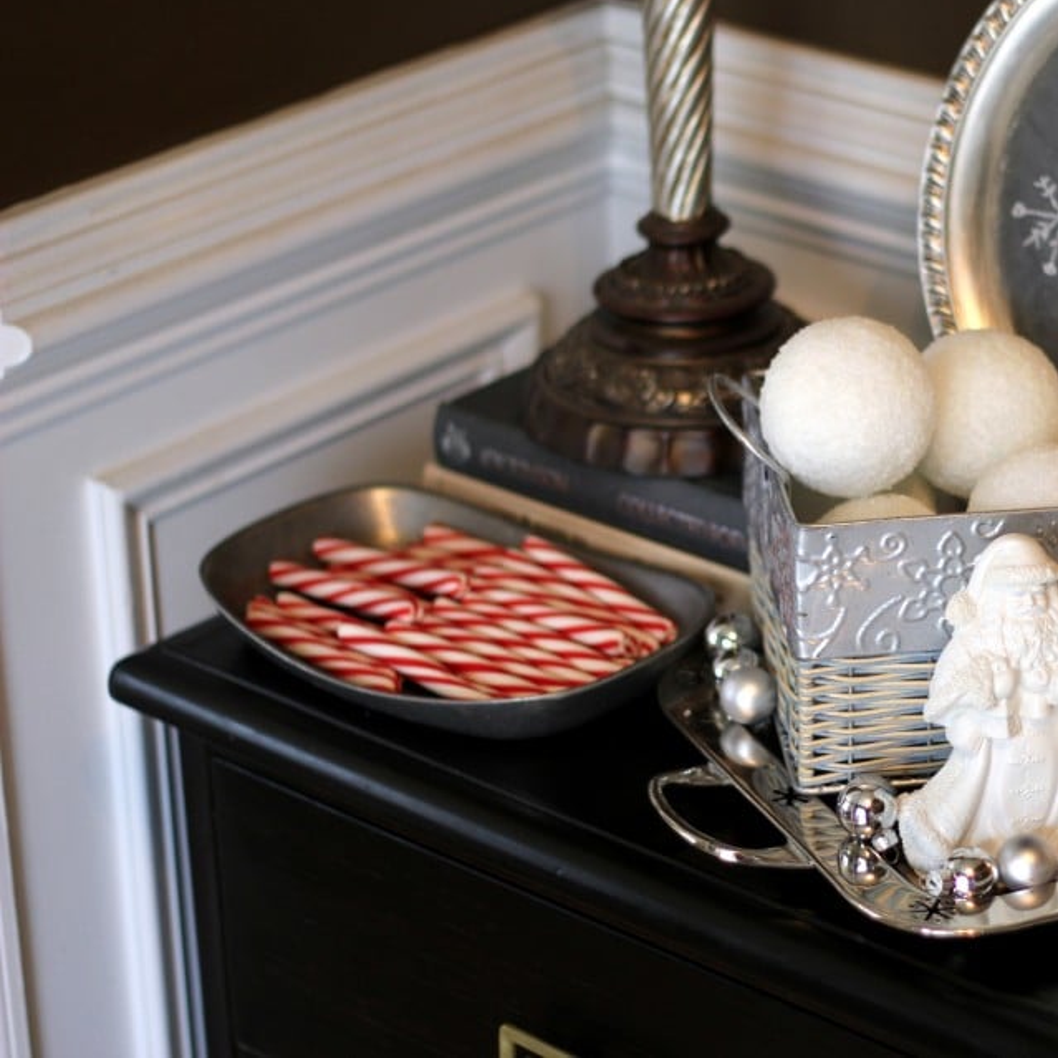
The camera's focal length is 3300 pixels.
<question>Quick check: the wool ball at x=848, y=406 wider than 16 centimeters? (Y/N)</question>
<answer>N</answer>
<question>The red and white striped candy cane at x=520, y=643 — how wide is it in reality? In cm, please. Round it. Leave out the unit.</question>
<answer>1</answer>
<question>Which is closest to the camera between the white santa figurine at x=1019, y=722 and the pewter oval dish at x=404, y=525?</question>
<answer>white santa figurine</answer>
<question>Find the depth of the wool ball at x=848, y=406. In cm, please. Round it. Leave out the unit.</question>
<answer>133</answer>
